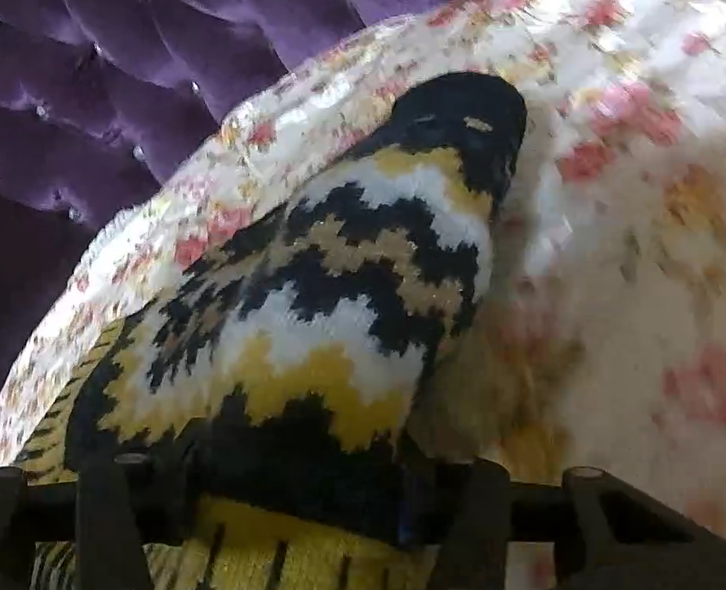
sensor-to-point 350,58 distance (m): 0.39
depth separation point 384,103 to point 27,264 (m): 0.24
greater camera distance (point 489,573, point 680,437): point 680,437
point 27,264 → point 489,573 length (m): 0.62
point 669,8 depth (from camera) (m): 0.21
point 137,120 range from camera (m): 0.54
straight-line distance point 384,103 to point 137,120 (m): 0.33
